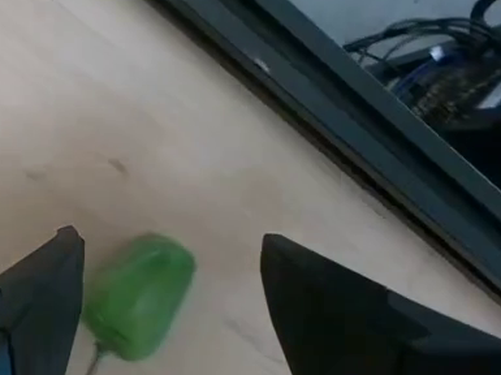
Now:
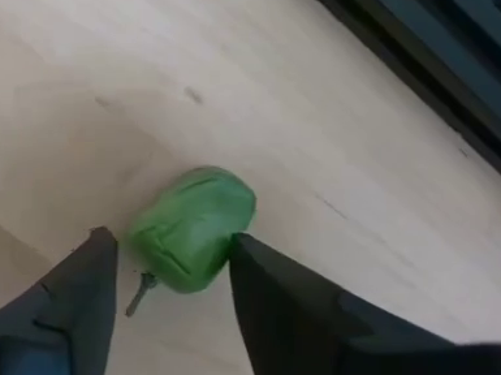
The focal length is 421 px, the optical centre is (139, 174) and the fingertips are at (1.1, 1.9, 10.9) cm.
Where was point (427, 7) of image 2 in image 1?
[323, 88]
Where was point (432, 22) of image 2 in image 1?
[328, 102]
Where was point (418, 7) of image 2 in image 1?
[314, 89]
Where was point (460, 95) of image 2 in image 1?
[364, 165]
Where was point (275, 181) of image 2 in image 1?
[209, 250]
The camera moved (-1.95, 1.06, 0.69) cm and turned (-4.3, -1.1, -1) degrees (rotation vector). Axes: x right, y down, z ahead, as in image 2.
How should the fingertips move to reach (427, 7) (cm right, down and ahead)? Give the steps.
Match in image 1: (323, 88)
Lens distortion: small
With the camera's turn undone = (323, 88) rotated by (4.3, 1.1, 1) degrees = (338, 57)
Disparity in x = 338 − 427 = -89 px
Pixels from centre = 338 − 139 = 199 px
Depth = (focal length × move right − pixels from centre × move ahead) / disparity = (421 × (-1.95) − 199 × 0.69) / (-89) = (-820.95 − 137.31) / (-89) = -958.26 / (-89) = 10.8 cm
Right of the camera ≈ 7.5 cm
Down from the camera ≈ -4.4 cm
Offset = (right, down, depth) − fingertips = (7.5, -4.4, 10.8) − (1.1, 1.9, 10.9) = (6.4, -6.3, -0.1) cm
Between the fingers? no
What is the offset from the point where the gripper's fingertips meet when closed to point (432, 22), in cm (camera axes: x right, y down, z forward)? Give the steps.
Match in image 1: (328, 102)
Lens distortion: small
With the camera's turn undone = (328, 102) rotated by (4.3, 1.1, 1) degrees = (342, 72)
Disparity in x = 342 − 432 = -90 px
Pixels from centre = 342 − 139 = 203 px
Depth = (focal length × move right − pixels from centre × move ahead) / disparity = (421 × (-1.95) − 203 × 0.69) / (-90) = (-820.95 − 140.07) / (-90) = -961.02 / (-90) = 10.7 cm
Right of the camera = (x − centre x) × depth / focal length = (432 − 139) × 10.7 / 421 = 7.4 cm
Down from the camera = (y − centre y) × depth / focal length = (22 − 174) × 10.7 / 421 = -3.9 cm
Offset = (right, down, depth) − fingertips = (7.4, -3.9, 10.7) − (1.1, 1.9, 10.9) = (6.3, -5.8, -0.2) cm
Between the fingers? no
